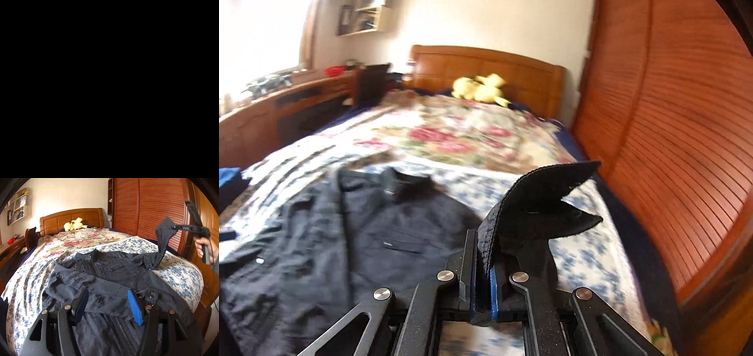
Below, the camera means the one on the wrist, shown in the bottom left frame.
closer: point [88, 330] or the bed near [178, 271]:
Point [88, 330]
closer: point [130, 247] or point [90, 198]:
Point [130, 247]
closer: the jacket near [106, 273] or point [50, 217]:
The jacket near [106, 273]
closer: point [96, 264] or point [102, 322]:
Point [102, 322]
